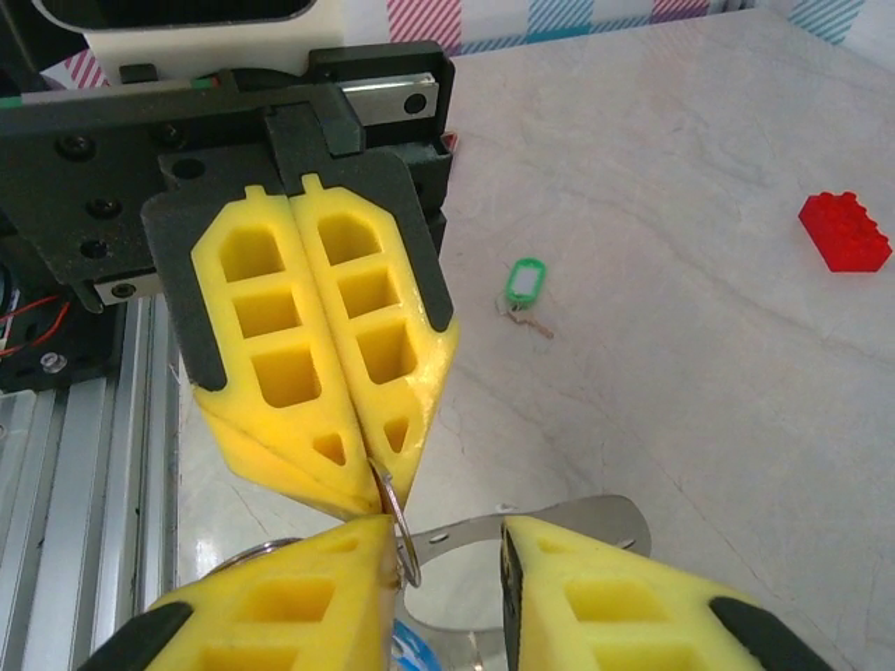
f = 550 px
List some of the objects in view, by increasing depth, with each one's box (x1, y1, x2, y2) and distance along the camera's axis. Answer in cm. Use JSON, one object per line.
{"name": "flat metal tool", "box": [396, 495, 652, 670], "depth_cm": 27.3}
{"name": "red toy brick", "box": [800, 192, 892, 273], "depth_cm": 37.6}
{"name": "green key tag", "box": [505, 257, 547, 310], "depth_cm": 37.6}

